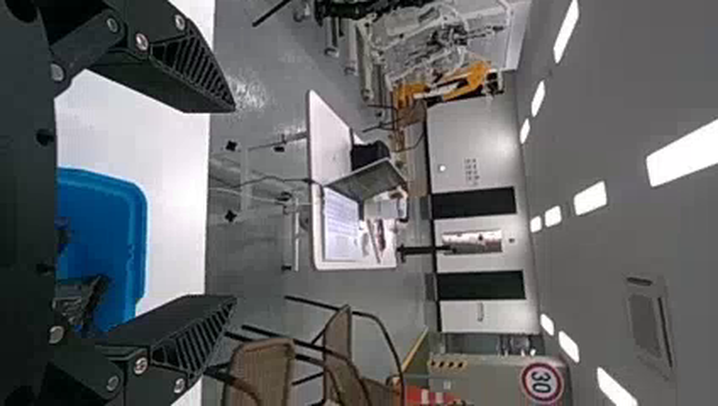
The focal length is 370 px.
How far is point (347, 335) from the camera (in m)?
2.138
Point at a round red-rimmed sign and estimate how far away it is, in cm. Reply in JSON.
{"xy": [542, 379], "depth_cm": 405.8}
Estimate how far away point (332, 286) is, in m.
3.129
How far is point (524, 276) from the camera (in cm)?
847.9
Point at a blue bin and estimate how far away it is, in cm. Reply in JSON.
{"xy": [100, 200], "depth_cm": 36.8}
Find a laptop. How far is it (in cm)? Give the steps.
Pixel: (378, 178)
Edges: (323, 254), (379, 159)
Size in the image = √((379 − 323)² + (254 − 159)²) = 110 px
Real size ≈ 35.3 cm
Depth = focal length × real size ÷ size in the image = 370 × 35.3 ÷ 110 = 118.7 cm
